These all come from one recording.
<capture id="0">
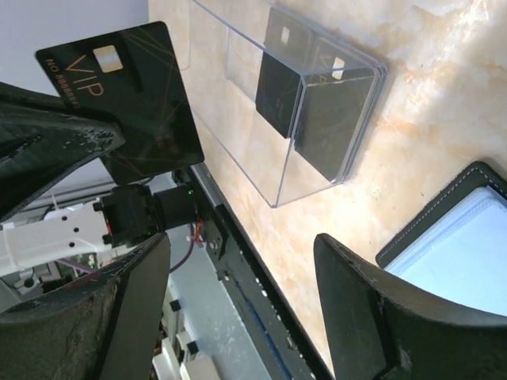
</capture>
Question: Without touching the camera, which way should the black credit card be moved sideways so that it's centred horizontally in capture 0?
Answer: right

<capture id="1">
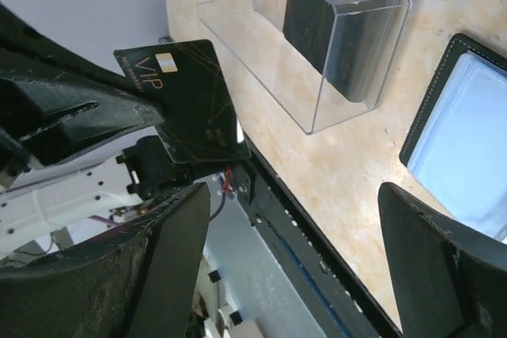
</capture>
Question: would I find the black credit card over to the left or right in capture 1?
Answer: left

